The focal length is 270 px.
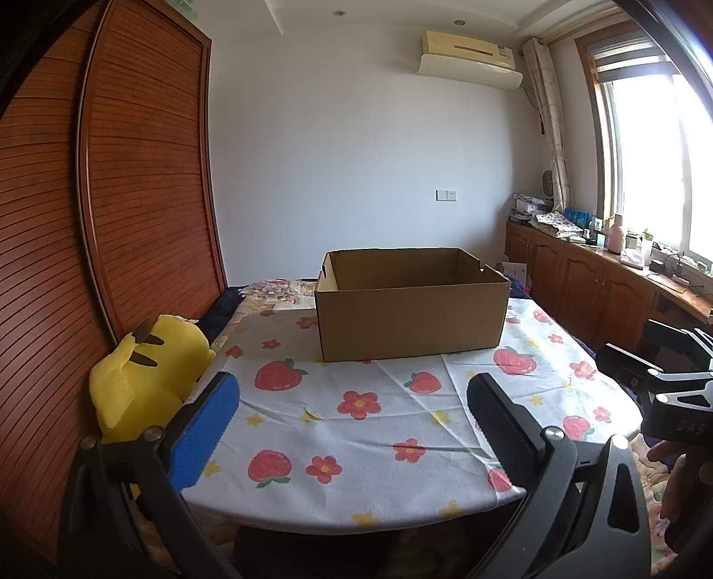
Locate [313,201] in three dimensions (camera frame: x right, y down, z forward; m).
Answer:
(-0.321, -0.725, 1.996)

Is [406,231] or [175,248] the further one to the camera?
[406,231]

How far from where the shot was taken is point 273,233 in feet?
6.847

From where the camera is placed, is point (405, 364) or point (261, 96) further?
point (261, 96)

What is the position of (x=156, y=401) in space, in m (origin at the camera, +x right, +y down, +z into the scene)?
(-0.432, 0.231, 0.449)

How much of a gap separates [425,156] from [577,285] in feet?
4.664

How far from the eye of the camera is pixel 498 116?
5.537 feet

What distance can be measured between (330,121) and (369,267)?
1709 millimetres

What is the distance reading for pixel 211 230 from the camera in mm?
1090

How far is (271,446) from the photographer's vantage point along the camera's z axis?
10.49 inches

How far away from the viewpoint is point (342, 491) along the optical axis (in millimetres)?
216

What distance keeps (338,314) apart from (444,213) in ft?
6.339

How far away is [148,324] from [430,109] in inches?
86.74

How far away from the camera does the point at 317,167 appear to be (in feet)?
6.214

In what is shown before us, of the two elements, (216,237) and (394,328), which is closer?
(394,328)

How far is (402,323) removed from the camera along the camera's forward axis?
39.4cm

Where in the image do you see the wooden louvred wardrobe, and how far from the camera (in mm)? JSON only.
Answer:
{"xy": [133, 177], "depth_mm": 554}

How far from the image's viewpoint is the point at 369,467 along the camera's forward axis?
24.2 cm
